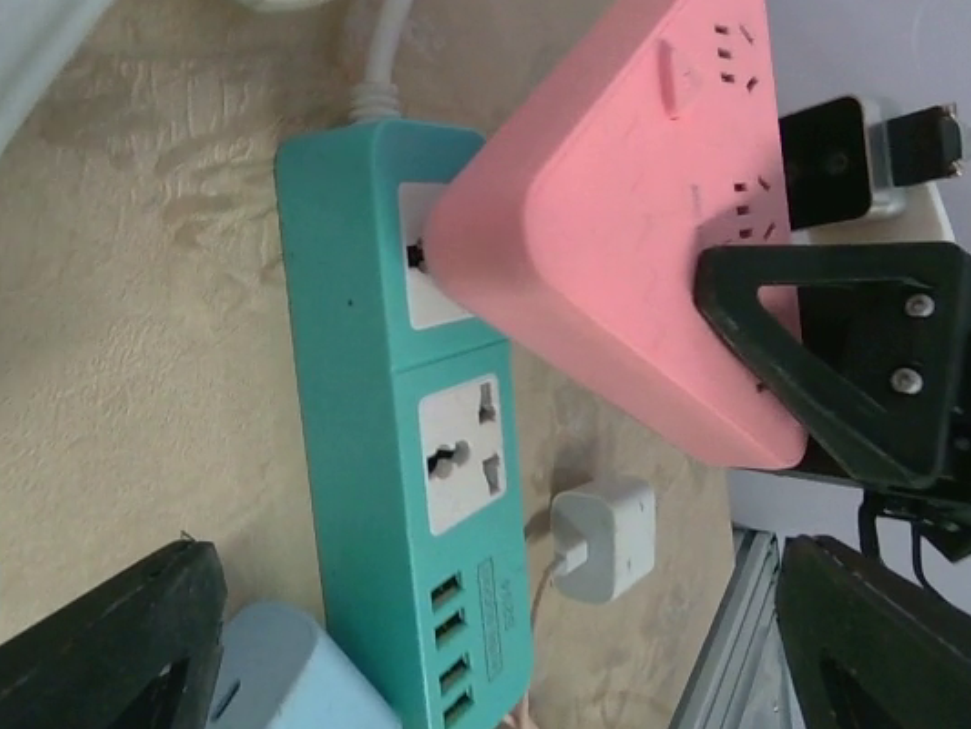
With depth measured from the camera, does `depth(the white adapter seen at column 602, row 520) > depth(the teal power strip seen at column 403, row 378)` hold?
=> yes
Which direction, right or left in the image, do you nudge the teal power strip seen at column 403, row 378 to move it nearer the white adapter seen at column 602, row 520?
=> right
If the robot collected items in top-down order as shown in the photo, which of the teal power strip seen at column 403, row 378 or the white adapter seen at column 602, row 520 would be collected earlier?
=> the teal power strip
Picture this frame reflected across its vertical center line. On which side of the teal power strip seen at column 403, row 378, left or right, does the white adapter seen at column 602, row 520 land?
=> left
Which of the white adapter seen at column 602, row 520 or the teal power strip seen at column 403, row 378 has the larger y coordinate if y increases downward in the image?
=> the white adapter
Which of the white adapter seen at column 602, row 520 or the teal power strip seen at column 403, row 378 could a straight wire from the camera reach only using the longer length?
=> the white adapter
